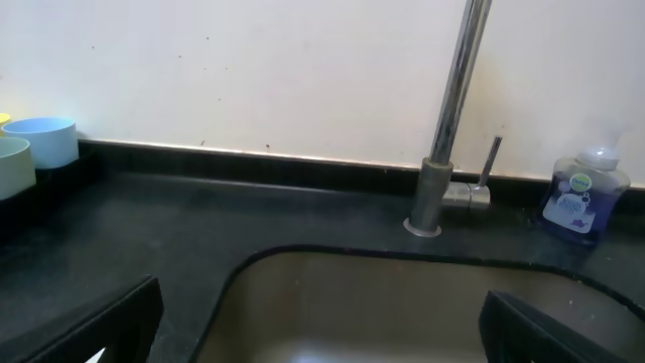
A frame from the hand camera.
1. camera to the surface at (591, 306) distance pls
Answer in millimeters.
Around 361 mm.
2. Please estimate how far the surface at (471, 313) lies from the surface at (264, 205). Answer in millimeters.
About 289 mm, straight-line.
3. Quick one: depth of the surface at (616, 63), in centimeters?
Somewhere near 43.2 cm.
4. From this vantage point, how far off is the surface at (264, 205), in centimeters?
About 45.6 cm.
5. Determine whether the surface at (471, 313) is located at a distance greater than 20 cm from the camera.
yes
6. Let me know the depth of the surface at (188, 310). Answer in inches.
11.5 in, roughly.
